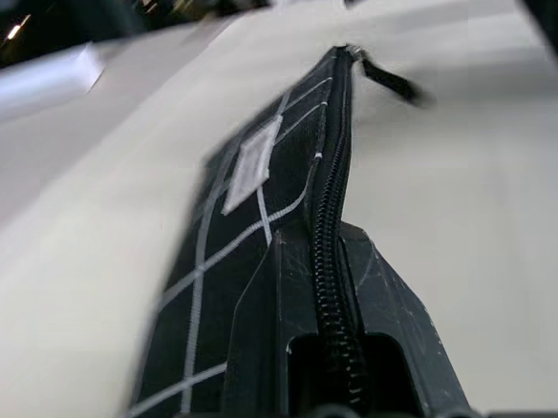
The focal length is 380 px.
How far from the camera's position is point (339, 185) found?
0.297 feet

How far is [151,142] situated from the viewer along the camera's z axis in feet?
1.185

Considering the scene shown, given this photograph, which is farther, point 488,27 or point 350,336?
point 488,27

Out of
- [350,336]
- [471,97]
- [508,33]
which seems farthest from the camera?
[508,33]

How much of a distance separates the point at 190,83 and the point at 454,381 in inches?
18.62

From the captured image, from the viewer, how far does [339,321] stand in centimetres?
6.3

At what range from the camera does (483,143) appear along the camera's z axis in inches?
9.31

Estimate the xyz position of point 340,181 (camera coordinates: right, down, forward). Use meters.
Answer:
(0.015, -0.007, 0.091)

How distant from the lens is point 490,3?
42.8 cm

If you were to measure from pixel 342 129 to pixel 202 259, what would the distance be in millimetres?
80

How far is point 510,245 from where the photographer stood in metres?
0.175

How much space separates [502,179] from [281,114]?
130 mm

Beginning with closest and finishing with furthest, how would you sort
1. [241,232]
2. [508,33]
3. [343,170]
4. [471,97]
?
[343,170]
[241,232]
[471,97]
[508,33]

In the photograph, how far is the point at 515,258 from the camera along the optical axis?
0.168 metres

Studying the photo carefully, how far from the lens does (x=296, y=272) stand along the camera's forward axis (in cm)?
7.0

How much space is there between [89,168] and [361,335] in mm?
353

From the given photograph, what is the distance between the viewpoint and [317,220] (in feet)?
0.263

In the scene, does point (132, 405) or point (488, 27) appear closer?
point (132, 405)

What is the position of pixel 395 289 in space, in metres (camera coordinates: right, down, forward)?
(0.021, 0.015, 0.068)

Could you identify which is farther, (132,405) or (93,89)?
(93,89)

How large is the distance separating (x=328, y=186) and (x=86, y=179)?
1.005ft

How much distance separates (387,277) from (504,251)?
0.436 ft

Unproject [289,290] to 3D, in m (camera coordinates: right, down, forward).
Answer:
(0.002, 0.014, 0.066)
